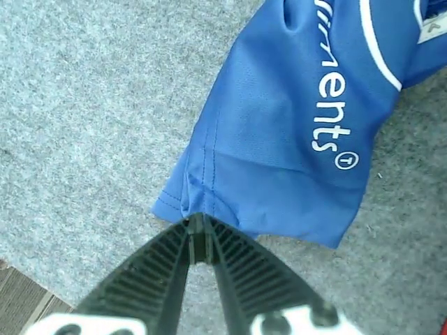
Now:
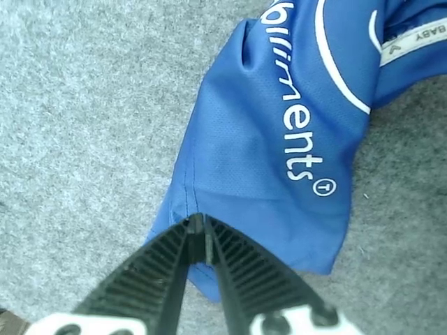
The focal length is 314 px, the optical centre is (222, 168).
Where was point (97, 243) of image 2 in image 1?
[104, 201]
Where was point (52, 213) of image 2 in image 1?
[60, 166]
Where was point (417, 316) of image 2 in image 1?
[412, 295]
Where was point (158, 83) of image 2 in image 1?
[185, 41]
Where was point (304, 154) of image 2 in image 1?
[333, 125]
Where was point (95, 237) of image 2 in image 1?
[103, 194]
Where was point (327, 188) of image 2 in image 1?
[349, 161]
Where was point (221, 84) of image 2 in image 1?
[257, 45]
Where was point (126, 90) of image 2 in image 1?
[149, 45]
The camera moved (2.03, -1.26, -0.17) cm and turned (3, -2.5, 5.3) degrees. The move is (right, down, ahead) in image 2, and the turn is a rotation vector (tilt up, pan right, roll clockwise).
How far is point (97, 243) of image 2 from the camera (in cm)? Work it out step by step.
In image 1: (104, 201)
Lens distortion: small
Without the rotation = (104, 201) rotated by (-3, 2.5, -5.3) degrees = (123, 227)
Disparity in x = 123 - 97 = 26 px
Pixels from centre = 123 - 222 = -99 px
Depth = (focal length · move right - pixels from centre · move ahead) / disparity = (314 · 2.03 - (-99) · (-0.17)) / 26 = (637.42 - 16.83) / 26 = 620.59 / 26 = 23.9 cm
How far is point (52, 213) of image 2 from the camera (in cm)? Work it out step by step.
In image 1: (60, 166)
Lens distortion: small
Without the rotation = (60, 166) rotated by (-3, 2.5, -5.3) degrees = (78, 196)
Disparity in x = 78 - 52 = 26 px
Pixels from centre = 78 - 222 = -144 px
Depth = (focal length · move right - pixels from centre · move ahead) / disparity = (314 · 2.03 - (-144) · (-0.17)) / 26 = (637.42 - 24.48) / 26 = 612.94 / 26 = 23.6 cm
